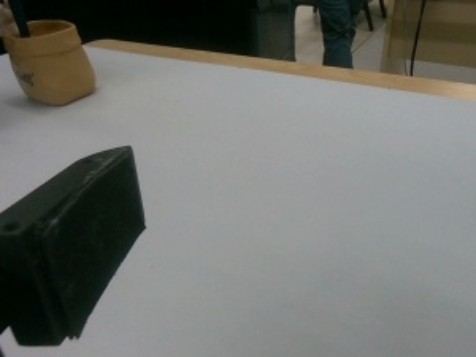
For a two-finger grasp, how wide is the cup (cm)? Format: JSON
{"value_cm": 7.9}
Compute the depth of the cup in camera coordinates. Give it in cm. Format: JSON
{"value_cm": 36.7}
